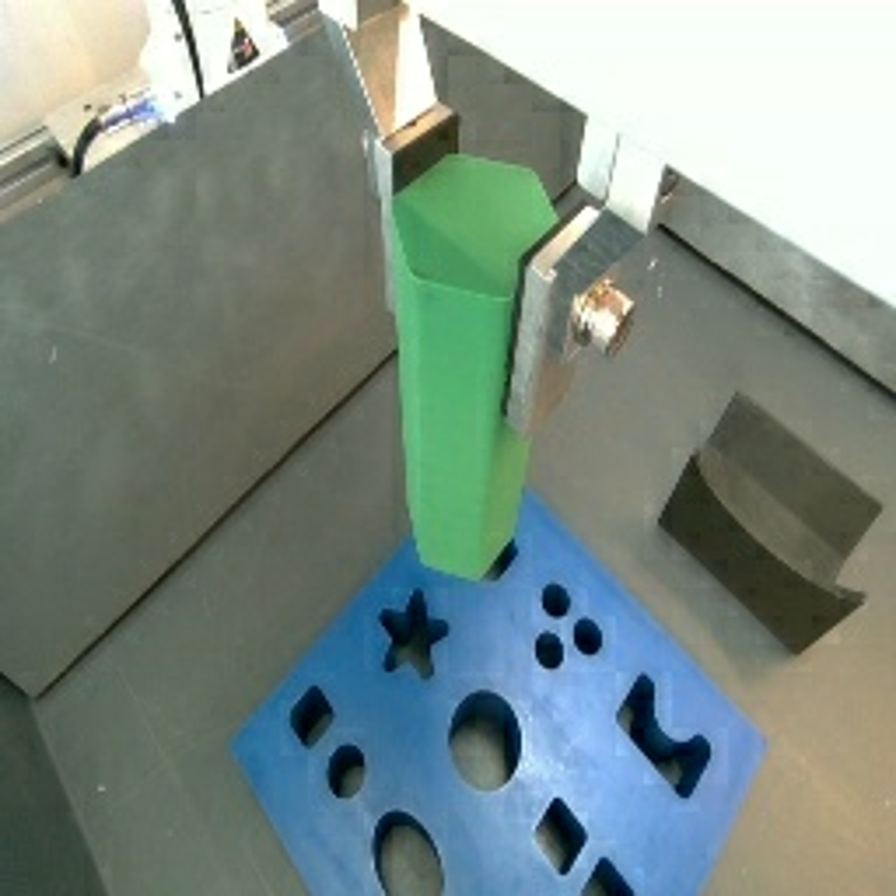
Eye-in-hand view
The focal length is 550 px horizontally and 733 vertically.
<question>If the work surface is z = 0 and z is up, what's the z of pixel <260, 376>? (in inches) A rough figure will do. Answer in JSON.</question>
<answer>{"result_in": 2}</answer>
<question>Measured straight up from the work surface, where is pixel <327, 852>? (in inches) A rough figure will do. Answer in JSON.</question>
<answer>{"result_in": 2}</answer>
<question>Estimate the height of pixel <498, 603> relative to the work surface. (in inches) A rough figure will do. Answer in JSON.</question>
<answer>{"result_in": 2}</answer>
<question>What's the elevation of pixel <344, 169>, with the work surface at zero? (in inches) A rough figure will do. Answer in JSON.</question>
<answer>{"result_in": 4}</answer>
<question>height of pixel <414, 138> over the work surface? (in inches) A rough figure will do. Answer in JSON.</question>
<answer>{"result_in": 12}</answer>
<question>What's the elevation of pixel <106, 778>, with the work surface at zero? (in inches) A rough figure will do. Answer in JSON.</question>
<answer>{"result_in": 0}</answer>
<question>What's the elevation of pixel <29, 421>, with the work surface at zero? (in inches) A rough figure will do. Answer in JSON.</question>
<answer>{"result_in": 5}</answer>
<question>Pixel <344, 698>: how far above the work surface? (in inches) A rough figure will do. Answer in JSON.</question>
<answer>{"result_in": 2}</answer>
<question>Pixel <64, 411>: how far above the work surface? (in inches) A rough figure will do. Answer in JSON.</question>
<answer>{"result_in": 5}</answer>
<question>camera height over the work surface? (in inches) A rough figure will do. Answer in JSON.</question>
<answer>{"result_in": 15}</answer>
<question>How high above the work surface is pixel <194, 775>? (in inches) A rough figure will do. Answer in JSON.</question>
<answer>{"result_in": 0}</answer>
